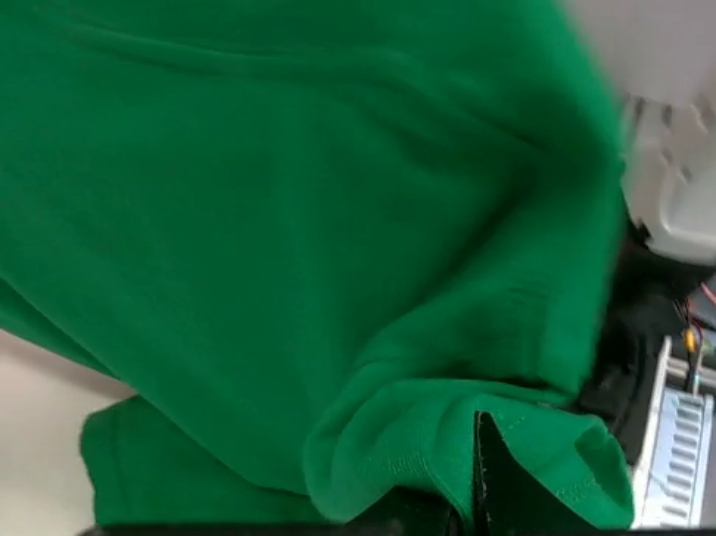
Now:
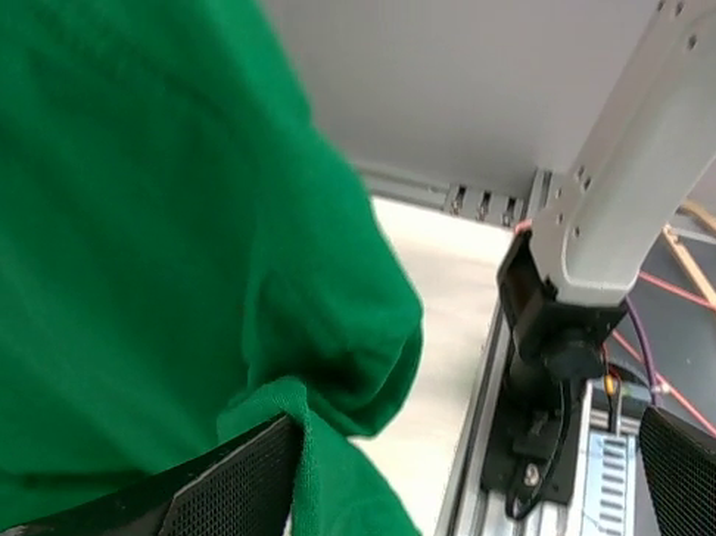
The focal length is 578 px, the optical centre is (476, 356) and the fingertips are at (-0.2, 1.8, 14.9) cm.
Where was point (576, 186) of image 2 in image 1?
[696, 122]
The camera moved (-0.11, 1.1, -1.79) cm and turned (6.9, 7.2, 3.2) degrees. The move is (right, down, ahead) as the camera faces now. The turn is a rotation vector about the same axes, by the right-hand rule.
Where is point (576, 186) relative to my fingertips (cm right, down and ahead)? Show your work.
Same point in image 1: (696, 122)
Lens distortion: too large to triangulate
Depth by eye ~ 32.2 cm
Right of the camera = (x - centre x) * depth / focal length = (576 - 476) * 32.2 / 578 = 5.6 cm
Down from the camera = (y - centre y) * depth / focal length = (186 - 356) * 32.2 / 578 = -9.5 cm
Offset = (right, down, depth) - fingertips = (5.6, -9.5, 32.2) - (-0.2, 1.8, 14.9) = (5.8, -11.3, 17.3) cm
Between the fingers? no
